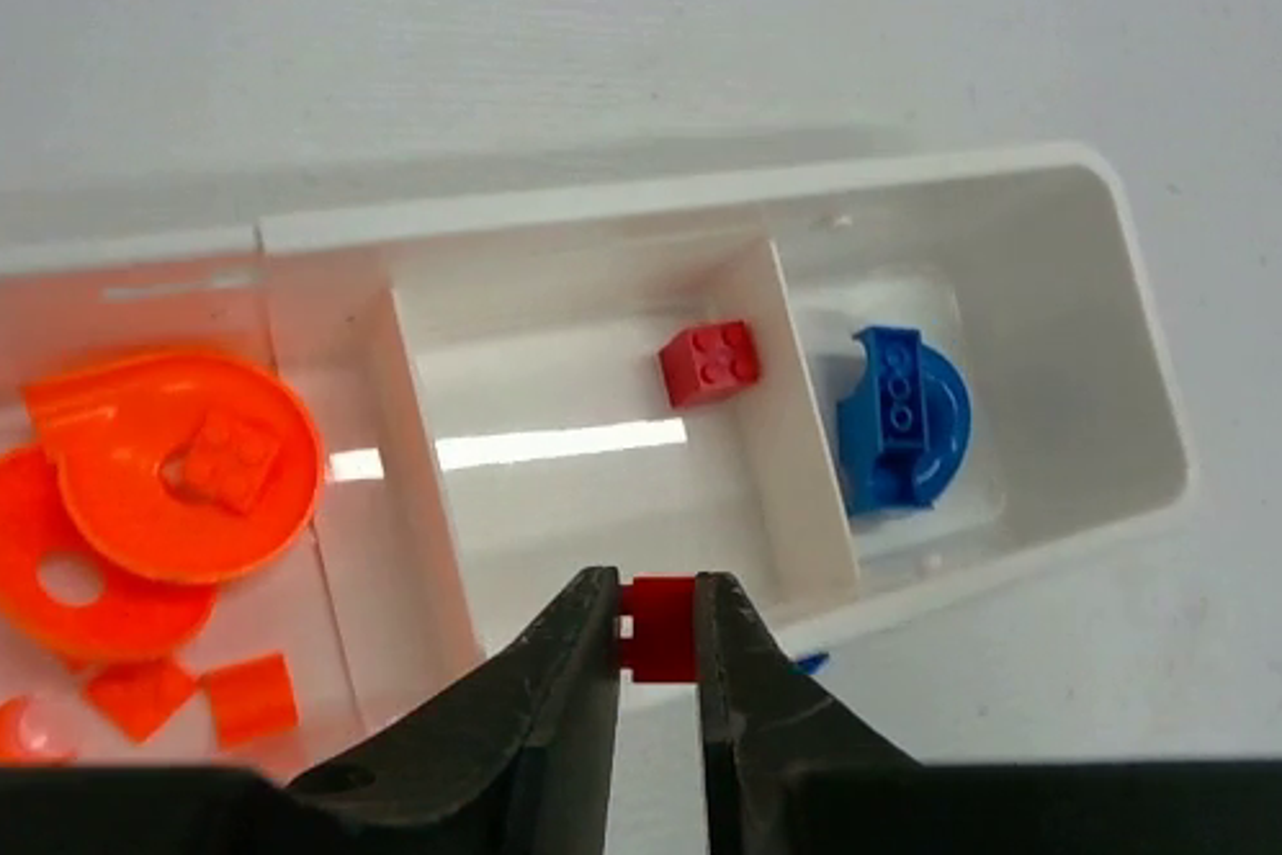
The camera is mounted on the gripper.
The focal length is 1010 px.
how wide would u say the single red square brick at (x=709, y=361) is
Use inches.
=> about 1.0 inches
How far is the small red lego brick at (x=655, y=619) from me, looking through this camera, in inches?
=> about 5.9 inches
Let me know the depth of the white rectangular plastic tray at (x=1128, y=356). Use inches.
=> about 10.0 inches
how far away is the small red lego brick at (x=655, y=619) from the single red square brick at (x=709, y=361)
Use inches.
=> about 4.2 inches
